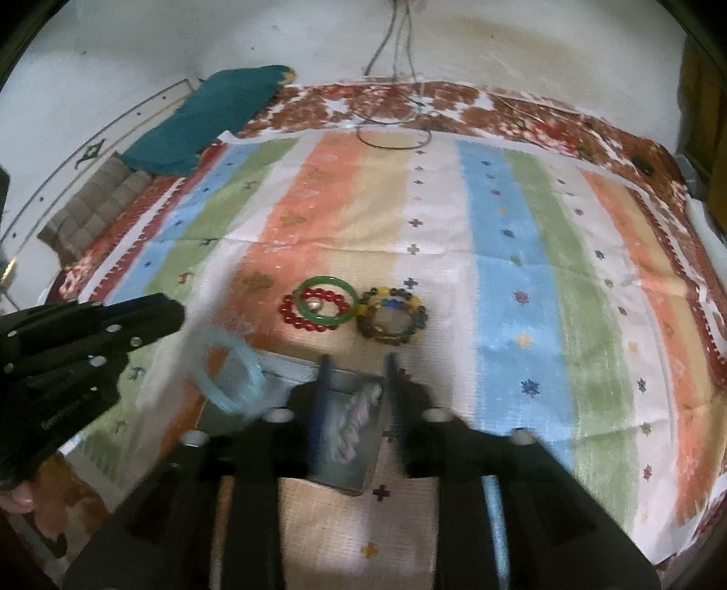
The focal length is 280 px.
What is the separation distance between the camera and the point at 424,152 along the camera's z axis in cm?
51.8

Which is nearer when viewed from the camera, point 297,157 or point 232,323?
point 232,323

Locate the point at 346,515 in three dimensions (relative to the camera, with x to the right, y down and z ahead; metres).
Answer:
(-0.014, 0.185, 0.183)

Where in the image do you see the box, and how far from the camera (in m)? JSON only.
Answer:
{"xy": [350, 481], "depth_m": 0.152}

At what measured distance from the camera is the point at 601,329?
0.856 feet

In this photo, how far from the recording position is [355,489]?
5.86 inches

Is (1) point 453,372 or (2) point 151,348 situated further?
(2) point 151,348

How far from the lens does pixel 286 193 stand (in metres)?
0.46

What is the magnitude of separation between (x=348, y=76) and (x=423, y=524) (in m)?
1.15

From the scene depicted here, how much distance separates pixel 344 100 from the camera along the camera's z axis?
28.06 inches

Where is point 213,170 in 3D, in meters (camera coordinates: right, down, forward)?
(-0.372, -0.315, 0.574)

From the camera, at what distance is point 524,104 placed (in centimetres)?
61.8

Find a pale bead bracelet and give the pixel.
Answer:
[359, 418]

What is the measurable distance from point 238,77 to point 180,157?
1.375 feet

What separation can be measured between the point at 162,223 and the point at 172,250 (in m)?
0.13

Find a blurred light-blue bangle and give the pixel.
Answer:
(232, 377)

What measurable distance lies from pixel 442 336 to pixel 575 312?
0.19 m

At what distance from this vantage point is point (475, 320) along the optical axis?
0.949ft

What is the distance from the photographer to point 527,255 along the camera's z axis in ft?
1.11

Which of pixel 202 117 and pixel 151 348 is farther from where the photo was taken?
pixel 202 117
